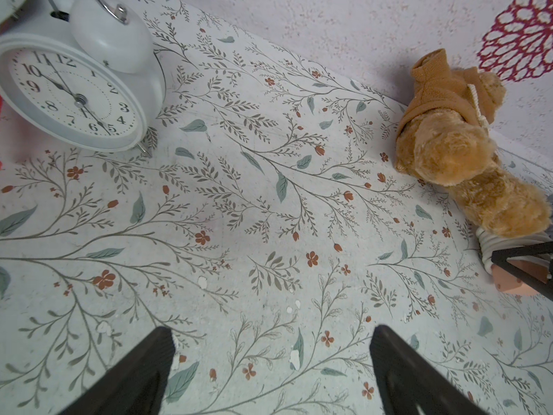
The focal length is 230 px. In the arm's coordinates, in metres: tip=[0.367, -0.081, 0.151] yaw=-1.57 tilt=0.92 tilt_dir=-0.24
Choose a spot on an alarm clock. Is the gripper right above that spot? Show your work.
Alarm clock: at (69, 97)
Where the gripper would land: (232, 324)
Offset right in the image ≈ -0.155 m
Offset up in the image ≈ 0.165 m
Image right, in the arm's axes = (cos(yaw), sin(yaw)) = (cos(-1.57), sin(-1.57)) = (0.001, -1.000)
Image up, in the arm's axes = (-sin(yaw), cos(yaw)) = (1.000, 0.001)
Move = offset right × image right + offset up × image up = -0.155 × (0.001, -1.000) + 0.165 × (1.000, 0.001) = (0.165, 0.155) m
Goal = tip + move = (0.367, -0.081) + (0.165, 0.155) = (0.532, 0.074) m
Distance to move = √(0.165² + 0.155²) = 0.226 m
Lined up (within 0.02 m)? 0.226 ≥ 0.02, so no
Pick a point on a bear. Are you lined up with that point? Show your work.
Bear: at (464, 154)
Where the gripper would land: (232, 324)
Offset right in the image ≈ 0.223 m
Offset up in the image ≈ 0.156 m
Image right, in the arm's axes = (cos(yaw), sin(yaw)) = (cos(-1.57), sin(-1.57)) = (0.001, -1.000)
Image up, in the arm's axes = (-sin(yaw), cos(yaw)) = (1.000, 0.001)
Move = offset right × image right + offset up × image up = 0.223 × (0.001, -1.000) + 0.156 × (1.000, 0.001) = (0.156, -0.223) m
Goal = tip + move = (0.367, -0.081) + (0.156, -0.223) = (0.523, -0.304) m
Distance to move = √(0.156² + (-0.223)²) = 0.272 m
Lined up (within 0.02 m)? 0.272 ≥ 0.02, so no
